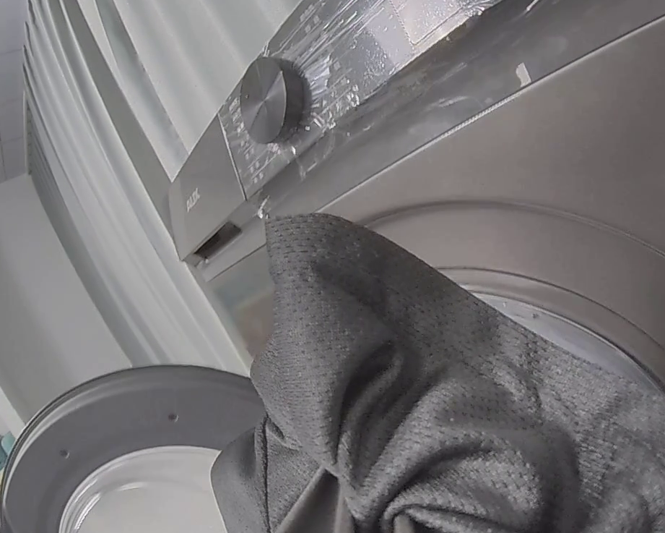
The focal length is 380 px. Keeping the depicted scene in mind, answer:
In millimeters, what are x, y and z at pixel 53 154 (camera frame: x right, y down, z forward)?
(-2060, -803, 2350)

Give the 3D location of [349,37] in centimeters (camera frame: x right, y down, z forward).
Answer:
(0.8, -12.9, 19.1)

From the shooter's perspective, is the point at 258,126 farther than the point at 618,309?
Yes

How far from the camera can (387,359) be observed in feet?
0.247

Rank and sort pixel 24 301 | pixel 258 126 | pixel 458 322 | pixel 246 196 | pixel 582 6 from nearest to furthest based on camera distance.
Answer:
pixel 458 322, pixel 582 6, pixel 258 126, pixel 246 196, pixel 24 301

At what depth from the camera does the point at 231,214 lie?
337 millimetres

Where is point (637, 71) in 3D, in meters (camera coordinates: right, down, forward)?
(0.125, -0.081, 0.114)

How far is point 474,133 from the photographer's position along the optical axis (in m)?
0.175

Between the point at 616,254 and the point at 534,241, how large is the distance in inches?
1.76

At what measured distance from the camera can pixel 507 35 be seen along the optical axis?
0.141 m

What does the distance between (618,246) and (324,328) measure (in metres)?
0.168

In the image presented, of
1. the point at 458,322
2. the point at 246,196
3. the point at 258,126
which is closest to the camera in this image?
the point at 458,322

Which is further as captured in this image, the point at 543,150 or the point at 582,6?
the point at 543,150

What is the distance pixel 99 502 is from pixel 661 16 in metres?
0.567

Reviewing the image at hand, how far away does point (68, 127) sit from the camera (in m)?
1.903

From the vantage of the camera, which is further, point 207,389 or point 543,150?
point 207,389

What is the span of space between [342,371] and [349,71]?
18.3 centimetres

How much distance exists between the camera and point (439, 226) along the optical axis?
223 millimetres

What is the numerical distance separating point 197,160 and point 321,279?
1.096ft

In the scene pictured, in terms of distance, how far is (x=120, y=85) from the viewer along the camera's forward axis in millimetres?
1285

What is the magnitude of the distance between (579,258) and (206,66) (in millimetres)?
1197

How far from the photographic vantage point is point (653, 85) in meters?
0.112

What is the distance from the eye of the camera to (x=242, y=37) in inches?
36.55
